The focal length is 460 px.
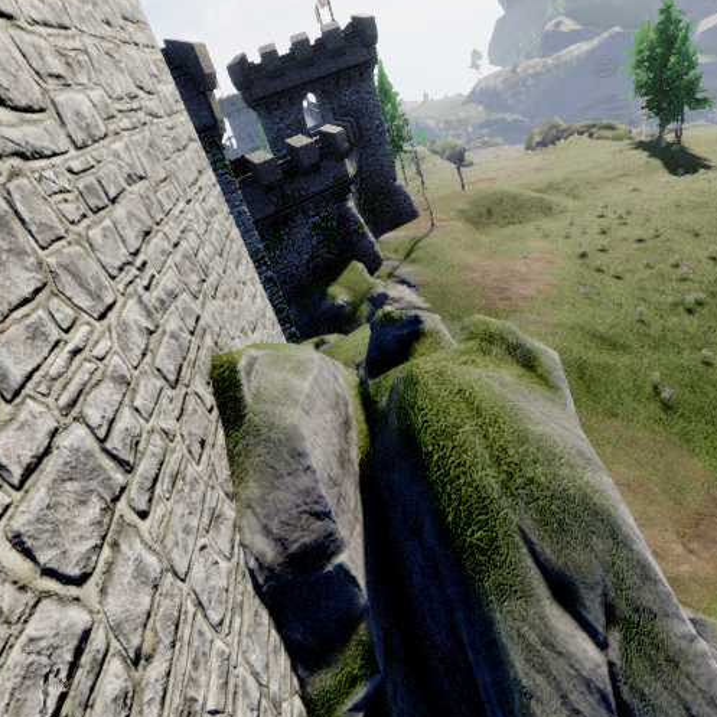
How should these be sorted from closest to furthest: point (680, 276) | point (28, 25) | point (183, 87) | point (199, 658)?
point (199, 658), point (28, 25), point (183, 87), point (680, 276)

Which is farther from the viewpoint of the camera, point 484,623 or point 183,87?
point 183,87

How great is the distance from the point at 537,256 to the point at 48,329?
104 ft

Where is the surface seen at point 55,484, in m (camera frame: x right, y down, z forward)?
(-1.53, 0.63, 2.34)

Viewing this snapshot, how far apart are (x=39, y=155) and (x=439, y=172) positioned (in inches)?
3060

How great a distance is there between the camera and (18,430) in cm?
221

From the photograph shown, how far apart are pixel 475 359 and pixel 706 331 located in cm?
2295

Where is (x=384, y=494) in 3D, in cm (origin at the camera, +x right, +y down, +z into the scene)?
(32, 168, 574)

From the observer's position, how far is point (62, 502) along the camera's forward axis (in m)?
2.34

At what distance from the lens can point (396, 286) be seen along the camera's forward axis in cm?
3209

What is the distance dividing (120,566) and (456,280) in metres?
29.5

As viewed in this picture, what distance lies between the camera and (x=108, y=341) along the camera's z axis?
3236 mm

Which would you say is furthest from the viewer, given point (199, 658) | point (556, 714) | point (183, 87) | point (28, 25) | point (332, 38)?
point (332, 38)

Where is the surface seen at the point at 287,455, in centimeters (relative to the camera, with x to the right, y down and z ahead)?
(-76, 104, 497)

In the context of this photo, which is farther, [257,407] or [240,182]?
[240,182]

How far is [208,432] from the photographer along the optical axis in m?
4.44

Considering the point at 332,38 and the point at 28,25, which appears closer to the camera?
the point at 28,25

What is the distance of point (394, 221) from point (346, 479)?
128 feet

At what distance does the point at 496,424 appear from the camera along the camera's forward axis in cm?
535

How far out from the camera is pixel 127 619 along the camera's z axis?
2.54 m

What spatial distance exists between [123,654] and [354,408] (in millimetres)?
4896

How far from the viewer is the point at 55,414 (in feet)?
8.17

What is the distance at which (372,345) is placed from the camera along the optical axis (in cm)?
797
